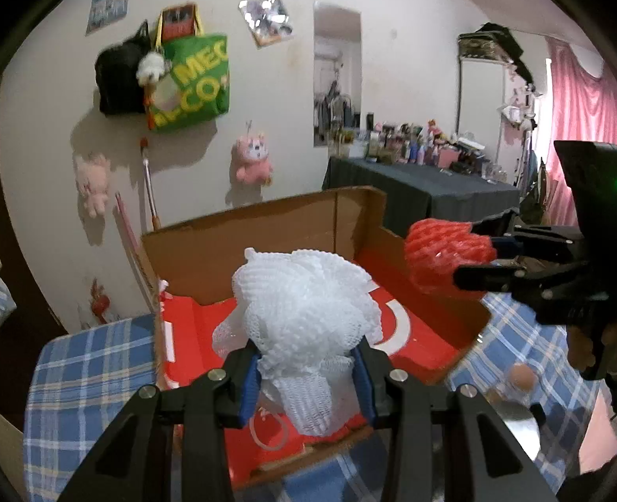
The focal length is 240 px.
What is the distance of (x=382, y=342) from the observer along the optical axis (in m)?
0.284

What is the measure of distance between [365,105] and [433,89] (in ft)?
2.238

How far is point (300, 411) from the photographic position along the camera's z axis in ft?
0.282

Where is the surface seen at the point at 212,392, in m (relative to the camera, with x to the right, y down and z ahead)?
(-0.031, 0.044, 0.063)

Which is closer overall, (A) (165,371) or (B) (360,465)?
(B) (360,465)

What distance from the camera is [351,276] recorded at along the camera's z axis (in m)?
0.116

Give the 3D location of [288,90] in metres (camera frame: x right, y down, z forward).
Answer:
(-0.096, -0.776, 0.974)

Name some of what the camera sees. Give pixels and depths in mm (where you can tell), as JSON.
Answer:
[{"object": "green tote bag", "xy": [192, 82], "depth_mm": 628}, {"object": "white mesh bath pouf", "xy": [306, 310]}, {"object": "blue plaid tablecloth", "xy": [90, 374]}]

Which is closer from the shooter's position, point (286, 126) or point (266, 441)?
point (266, 441)

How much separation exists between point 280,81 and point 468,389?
123.4cm

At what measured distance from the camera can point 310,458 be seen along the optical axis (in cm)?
14.3

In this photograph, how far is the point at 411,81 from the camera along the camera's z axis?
1.200 metres

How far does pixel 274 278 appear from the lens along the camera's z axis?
0.353 feet

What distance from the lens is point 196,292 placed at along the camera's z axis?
320 millimetres

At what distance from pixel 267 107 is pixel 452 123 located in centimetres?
151.2

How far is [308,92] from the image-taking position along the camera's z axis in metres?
1.018

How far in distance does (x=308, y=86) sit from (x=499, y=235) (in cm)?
159.2

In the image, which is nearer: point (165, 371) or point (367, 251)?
point (165, 371)
